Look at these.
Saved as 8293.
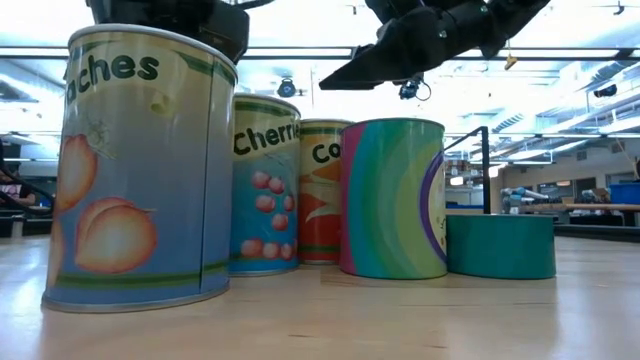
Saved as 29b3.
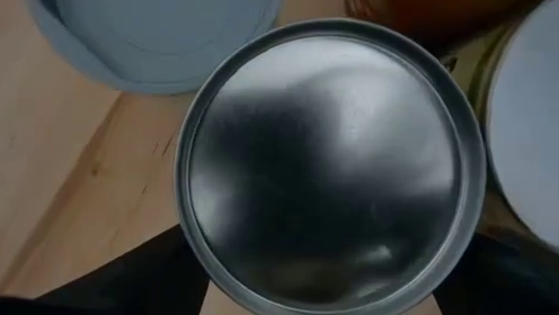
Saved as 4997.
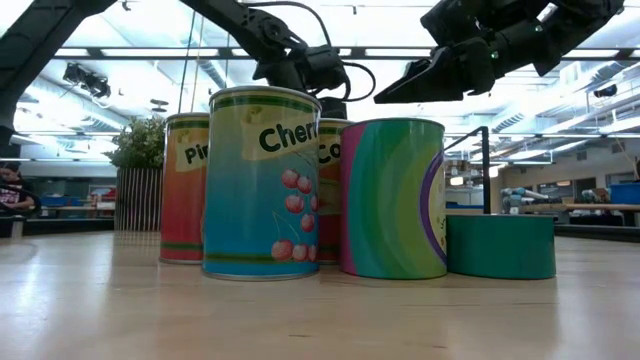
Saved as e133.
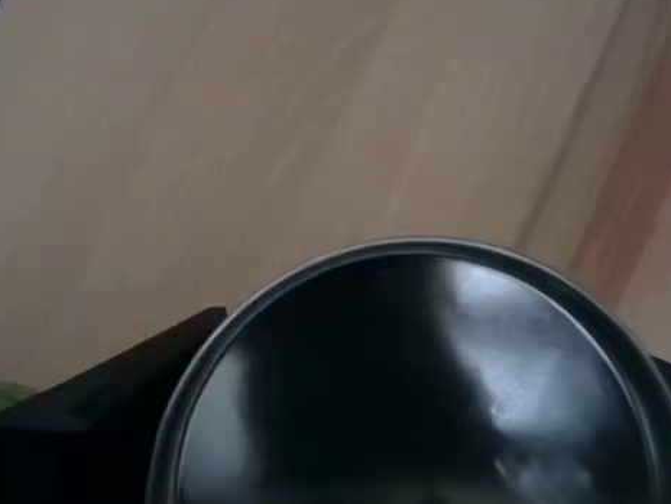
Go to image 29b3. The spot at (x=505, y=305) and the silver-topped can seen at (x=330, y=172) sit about 4.3 cm from each other.
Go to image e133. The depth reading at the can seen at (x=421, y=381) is 7.1 cm.
